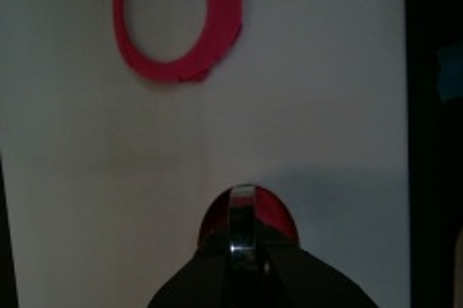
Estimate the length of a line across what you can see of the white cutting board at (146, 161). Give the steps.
True size ≈ 26.9 cm
Opposite edges: (3, 165), (405, 156)
Apparent size = √((405 - 3)² + (165 - 156)²) = 402 px
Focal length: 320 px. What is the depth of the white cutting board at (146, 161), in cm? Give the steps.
Depth = focal length · true size / apparent size = 320 · 26.9 / 402 = 21.4 cm
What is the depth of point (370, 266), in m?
0.20
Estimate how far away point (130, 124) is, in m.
0.21
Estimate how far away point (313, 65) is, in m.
0.20
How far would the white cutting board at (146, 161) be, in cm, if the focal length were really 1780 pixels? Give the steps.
Depth = focal length · true size / apparent size = 1780 · 26.9 / 402 = 119.1 cm
